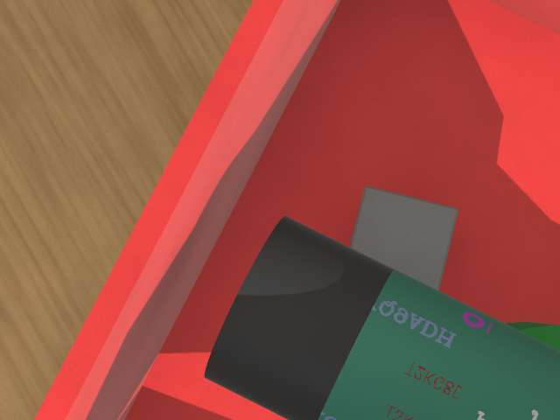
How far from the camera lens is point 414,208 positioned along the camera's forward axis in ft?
2.263

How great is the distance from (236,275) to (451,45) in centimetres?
12.1

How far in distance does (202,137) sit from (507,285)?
20.1 centimetres

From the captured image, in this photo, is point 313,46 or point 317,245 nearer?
point 317,245

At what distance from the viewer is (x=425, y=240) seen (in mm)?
688

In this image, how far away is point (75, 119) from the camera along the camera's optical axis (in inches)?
28.87

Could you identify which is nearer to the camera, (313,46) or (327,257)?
(327,257)

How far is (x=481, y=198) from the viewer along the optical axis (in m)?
0.726

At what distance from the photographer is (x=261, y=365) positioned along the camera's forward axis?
605 mm

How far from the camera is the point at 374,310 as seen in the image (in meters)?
0.602

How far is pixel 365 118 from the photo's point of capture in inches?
28.76

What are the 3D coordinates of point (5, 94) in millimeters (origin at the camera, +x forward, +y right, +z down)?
(735, -106, -45)

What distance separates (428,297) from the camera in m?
0.613

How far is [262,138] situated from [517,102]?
103 millimetres

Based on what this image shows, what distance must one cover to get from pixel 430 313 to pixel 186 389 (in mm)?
140

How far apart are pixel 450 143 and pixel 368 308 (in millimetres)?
144

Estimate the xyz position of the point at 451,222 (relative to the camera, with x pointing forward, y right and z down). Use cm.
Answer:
(68.9, 6.2, 0.5)

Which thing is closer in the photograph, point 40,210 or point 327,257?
point 327,257

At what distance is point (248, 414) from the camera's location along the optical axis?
713 mm

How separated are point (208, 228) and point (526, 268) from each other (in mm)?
129

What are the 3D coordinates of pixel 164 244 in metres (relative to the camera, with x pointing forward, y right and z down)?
(0.572, -0.035, 0.010)
